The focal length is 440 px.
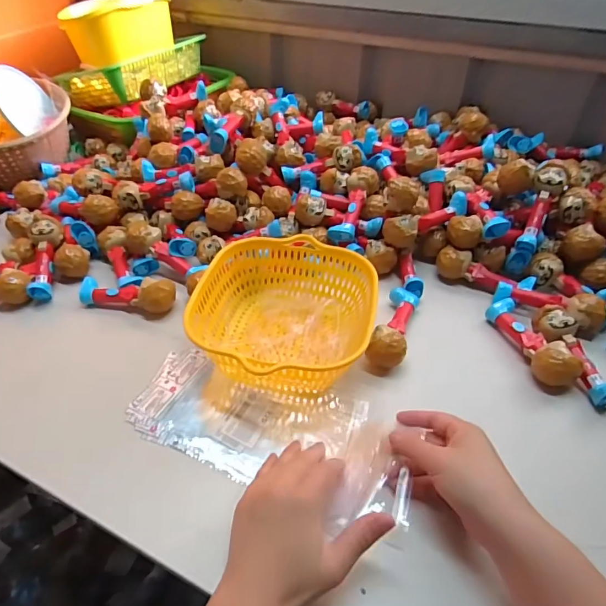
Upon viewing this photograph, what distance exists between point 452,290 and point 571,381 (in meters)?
0.188

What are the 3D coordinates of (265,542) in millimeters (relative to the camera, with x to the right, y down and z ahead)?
(-28, 178, 320)

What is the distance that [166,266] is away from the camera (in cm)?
62.4

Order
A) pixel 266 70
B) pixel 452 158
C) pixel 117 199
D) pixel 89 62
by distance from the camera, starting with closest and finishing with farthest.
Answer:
pixel 117 199 → pixel 452 158 → pixel 89 62 → pixel 266 70

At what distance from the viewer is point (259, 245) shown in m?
0.562

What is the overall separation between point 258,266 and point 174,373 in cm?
17.7

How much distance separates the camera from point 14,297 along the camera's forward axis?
0.556 metres

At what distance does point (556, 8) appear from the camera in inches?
27.91

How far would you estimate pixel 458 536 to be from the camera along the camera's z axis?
37.8 cm

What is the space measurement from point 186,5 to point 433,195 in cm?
69.6

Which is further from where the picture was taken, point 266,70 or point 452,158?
point 266,70

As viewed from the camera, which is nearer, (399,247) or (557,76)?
(399,247)

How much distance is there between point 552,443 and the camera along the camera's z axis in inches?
19.62

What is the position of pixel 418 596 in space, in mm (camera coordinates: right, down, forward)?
(97, 248, 367)

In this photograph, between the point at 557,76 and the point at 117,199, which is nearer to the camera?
the point at 117,199

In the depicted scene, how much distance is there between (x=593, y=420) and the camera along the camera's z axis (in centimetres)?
48.3

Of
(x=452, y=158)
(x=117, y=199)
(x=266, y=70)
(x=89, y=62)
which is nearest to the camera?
(x=117, y=199)

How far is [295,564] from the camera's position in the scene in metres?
0.314

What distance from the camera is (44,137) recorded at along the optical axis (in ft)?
2.463

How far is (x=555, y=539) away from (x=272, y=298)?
0.388 metres

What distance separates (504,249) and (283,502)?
45.9 cm

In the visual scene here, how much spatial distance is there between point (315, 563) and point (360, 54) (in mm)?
932

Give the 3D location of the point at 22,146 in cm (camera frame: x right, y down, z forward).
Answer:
(-47.7, -26.6, 72.9)
